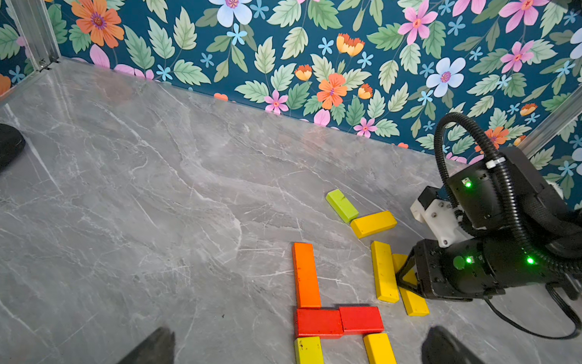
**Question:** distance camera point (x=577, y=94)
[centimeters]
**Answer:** Looks like 61.4cm.

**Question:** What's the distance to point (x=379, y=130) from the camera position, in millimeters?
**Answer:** Around 693mm.

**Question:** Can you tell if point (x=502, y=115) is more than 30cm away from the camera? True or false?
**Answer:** True.

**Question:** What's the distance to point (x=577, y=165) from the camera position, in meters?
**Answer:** I'd estimate 0.598m.

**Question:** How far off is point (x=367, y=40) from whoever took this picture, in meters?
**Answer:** The camera is 0.555m from point (x=367, y=40).

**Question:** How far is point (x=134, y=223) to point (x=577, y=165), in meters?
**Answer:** Straight line: 0.948m.

